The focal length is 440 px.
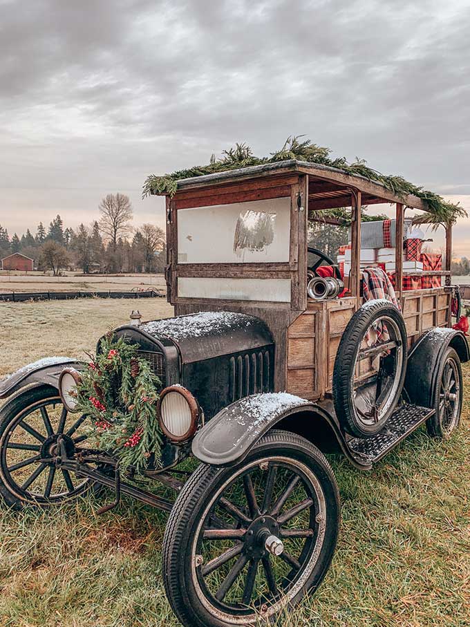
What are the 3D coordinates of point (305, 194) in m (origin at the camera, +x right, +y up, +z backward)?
(0.43, 0.73, -2.69)

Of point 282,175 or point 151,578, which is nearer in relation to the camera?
point 151,578

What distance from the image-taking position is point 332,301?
295 cm

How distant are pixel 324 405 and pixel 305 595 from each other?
120 cm

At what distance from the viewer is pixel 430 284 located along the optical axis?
15.9ft

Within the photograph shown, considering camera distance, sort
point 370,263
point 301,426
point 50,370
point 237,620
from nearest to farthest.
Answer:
point 237,620 < point 301,426 < point 50,370 < point 370,263

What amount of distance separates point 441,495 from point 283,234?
2.11 m

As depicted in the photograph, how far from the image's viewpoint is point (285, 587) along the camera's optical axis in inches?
81.8

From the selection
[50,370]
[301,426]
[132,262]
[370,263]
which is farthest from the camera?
[132,262]

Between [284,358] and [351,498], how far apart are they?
1.10 meters

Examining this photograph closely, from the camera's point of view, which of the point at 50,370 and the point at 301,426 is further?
the point at 50,370

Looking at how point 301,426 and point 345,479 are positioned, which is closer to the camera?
point 301,426

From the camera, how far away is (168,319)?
9.09 feet

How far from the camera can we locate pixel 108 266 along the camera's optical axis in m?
18.2

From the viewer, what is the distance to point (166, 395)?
2.12 metres

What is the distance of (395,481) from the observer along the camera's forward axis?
3.24 meters

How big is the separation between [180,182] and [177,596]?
250 cm

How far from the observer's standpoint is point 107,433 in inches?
90.4

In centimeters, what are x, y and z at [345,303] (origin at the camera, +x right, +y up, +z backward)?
(80, 7, -315)

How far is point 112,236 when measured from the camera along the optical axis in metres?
21.6

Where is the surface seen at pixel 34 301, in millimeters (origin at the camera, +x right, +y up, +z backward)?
(-6234, 386, -13609)

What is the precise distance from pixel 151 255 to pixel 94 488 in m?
14.6

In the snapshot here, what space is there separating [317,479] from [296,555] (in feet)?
1.88
